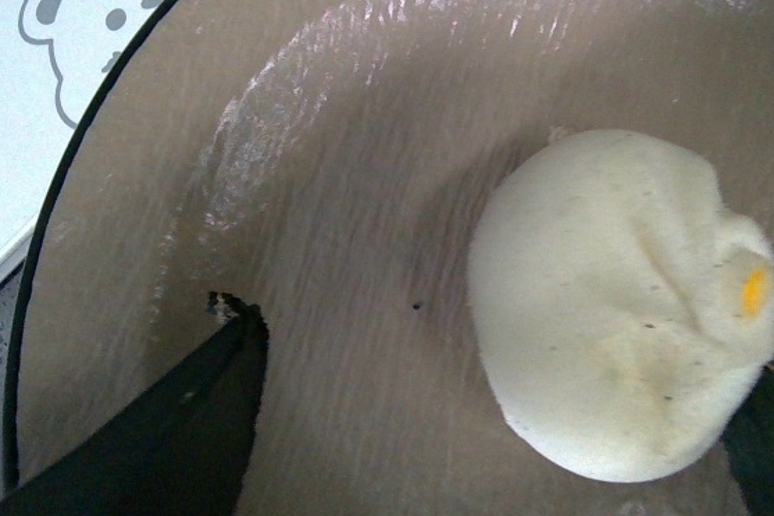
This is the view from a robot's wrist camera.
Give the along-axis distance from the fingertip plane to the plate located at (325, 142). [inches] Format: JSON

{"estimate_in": 2.3}

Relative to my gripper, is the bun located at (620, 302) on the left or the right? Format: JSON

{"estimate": "right"}

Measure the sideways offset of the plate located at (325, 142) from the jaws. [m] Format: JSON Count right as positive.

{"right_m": -0.035}

